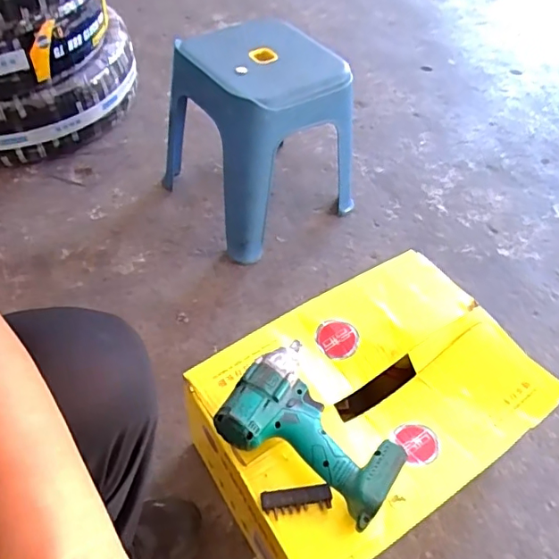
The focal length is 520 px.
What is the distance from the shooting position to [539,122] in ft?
4.503

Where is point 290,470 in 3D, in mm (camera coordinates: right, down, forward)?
(12, 209, 567)

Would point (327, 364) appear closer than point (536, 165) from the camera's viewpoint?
Yes

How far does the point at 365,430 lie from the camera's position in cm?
62.7

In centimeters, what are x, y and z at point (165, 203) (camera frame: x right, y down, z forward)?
(-24.6, -16.5, 112.2)

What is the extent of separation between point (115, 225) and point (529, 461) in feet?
2.823

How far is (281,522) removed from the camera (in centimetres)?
52.9

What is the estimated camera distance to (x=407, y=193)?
116.9cm

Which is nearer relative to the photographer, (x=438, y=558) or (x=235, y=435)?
(x=235, y=435)

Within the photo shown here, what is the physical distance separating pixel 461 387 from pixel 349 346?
14.8cm

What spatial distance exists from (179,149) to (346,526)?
79.9 centimetres

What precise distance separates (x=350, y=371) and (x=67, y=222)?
2.321 ft

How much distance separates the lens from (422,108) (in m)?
1.388

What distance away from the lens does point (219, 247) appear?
103.3 cm

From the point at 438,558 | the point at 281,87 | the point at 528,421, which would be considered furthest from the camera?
the point at 281,87

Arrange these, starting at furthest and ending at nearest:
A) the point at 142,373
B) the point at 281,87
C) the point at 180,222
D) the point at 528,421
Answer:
the point at 180,222 > the point at 281,87 > the point at 528,421 > the point at 142,373

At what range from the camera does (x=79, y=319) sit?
1.171 ft

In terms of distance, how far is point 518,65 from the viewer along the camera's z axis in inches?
61.10

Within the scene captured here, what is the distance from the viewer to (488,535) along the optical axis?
72.9cm

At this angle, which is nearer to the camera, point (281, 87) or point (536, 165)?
point (281, 87)

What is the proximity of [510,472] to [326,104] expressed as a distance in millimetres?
648

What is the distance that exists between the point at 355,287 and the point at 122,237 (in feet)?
1.755

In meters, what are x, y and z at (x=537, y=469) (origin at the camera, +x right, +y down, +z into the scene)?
(0.393, 0.290, 0.791)
